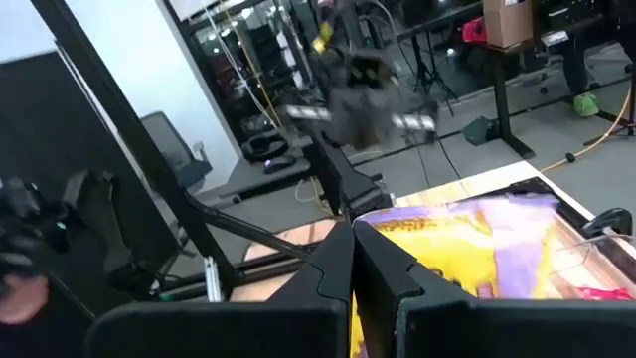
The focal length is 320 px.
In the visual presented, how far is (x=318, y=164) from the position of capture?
43.73 inches

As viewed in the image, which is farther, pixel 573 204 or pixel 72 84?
pixel 72 84

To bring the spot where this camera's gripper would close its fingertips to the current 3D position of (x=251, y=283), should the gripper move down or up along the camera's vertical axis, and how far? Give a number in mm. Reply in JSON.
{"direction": "down", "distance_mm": 236}

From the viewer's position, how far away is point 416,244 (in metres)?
0.115

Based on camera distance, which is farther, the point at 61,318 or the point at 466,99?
the point at 466,99

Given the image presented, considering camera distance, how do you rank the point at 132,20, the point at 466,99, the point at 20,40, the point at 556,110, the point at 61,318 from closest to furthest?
the point at 61,318 < the point at 20,40 < the point at 556,110 < the point at 132,20 < the point at 466,99

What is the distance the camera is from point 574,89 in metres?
2.484

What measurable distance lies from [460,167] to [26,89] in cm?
287.7

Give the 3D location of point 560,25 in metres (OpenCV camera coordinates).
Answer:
(1.312, -0.848, 1.765)

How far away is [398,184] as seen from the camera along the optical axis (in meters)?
2.506

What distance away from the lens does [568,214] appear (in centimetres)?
59.4

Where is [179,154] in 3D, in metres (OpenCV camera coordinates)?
(-1.427, -0.234, 3.162)

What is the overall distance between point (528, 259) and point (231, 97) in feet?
12.629

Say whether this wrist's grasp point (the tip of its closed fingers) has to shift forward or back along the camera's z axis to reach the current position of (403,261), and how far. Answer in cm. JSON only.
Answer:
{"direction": "back", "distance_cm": 3.4}

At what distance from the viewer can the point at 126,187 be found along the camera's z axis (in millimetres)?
2502

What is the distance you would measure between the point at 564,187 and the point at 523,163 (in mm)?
1398

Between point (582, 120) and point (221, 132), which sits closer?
point (582, 120)

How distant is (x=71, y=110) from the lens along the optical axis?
2.153 metres

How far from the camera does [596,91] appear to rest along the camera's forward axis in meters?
2.531

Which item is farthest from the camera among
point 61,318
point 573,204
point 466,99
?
point 466,99

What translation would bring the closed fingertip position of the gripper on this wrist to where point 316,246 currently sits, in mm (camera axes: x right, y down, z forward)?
(-29, 146, 676)

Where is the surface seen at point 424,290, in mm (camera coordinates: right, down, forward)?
(19, 22, 62)

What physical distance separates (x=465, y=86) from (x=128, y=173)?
3355 mm

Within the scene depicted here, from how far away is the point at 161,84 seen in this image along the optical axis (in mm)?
3176

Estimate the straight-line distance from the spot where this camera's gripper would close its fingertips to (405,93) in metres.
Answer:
0.315

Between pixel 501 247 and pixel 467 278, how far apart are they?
0.017 m

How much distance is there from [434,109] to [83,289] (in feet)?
8.296
